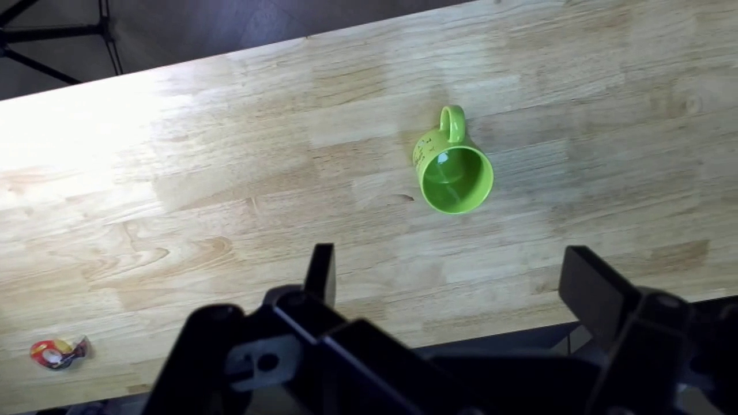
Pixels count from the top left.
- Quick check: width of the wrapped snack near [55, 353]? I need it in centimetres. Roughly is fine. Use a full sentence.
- The true width of the wrapped snack near [55, 353] is 5 centimetres.
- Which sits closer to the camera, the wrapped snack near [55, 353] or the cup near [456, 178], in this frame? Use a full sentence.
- Of the wrapped snack near [55, 353] and the cup near [456, 178], the lower depth value goes to the cup.
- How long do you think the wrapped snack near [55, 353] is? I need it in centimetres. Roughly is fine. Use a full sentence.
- Based on the photo, the length of the wrapped snack near [55, 353] is estimated at 9 centimetres.
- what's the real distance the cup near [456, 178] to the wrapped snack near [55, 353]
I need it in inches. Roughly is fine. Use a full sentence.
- The distance from the cup near [456, 178] to the wrapped snack near [55, 353] is 28 inches.
